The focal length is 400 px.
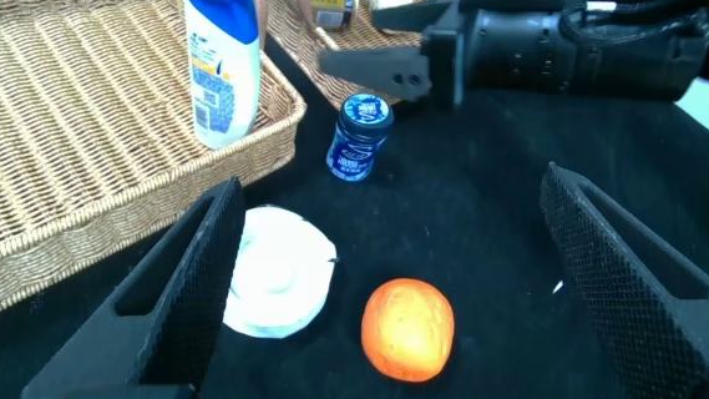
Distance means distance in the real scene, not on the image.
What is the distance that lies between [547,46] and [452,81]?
0.180 ft

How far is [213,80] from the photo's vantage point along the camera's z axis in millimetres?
318

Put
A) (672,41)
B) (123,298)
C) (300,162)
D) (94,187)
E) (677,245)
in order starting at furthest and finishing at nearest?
(677,245) > (300,162) > (94,187) > (672,41) > (123,298)

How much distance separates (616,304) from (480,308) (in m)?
0.31

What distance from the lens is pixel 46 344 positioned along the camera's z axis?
0.924 feet

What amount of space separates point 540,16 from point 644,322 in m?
0.20

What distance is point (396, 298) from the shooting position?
0.30 metres

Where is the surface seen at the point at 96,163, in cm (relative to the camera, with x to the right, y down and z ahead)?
(-22.5, -3.1, 35.2)

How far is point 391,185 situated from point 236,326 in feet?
0.69

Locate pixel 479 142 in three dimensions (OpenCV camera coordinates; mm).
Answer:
(156, -71, 500)

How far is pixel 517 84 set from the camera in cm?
24.3

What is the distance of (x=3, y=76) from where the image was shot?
0.37m

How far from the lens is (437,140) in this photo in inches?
19.13

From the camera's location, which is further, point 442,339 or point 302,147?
point 302,147

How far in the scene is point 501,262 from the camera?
1.352 feet

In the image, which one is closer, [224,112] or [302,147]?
[224,112]

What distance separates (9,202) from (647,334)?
406 mm

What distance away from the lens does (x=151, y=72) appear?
1.372ft

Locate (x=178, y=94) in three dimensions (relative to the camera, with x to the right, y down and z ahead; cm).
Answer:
(-18.1, -10.8, 41.4)

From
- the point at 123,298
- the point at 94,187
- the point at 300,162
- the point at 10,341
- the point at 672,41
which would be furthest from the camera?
the point at 300,162

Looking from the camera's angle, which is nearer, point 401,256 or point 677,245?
point 401,256

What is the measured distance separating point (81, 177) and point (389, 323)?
283 mm

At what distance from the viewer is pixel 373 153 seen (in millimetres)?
396
